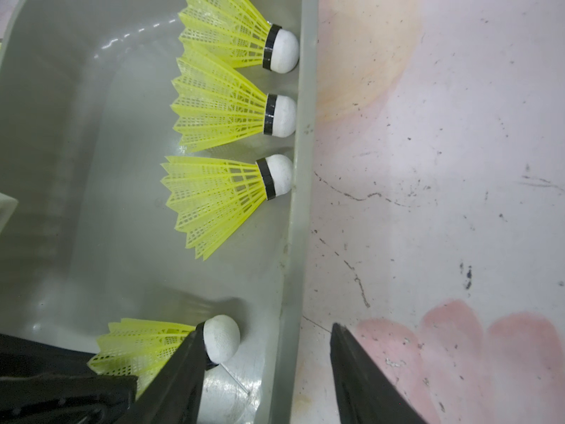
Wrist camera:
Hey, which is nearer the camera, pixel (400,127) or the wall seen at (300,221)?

The wall seen at (300,221)

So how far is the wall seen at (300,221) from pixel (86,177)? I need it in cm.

22.3 cm

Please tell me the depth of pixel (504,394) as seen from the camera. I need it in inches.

5.3 in

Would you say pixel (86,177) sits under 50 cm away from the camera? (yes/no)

Yes

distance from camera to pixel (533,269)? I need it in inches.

5.5 in

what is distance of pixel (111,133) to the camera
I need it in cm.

21.2 cm

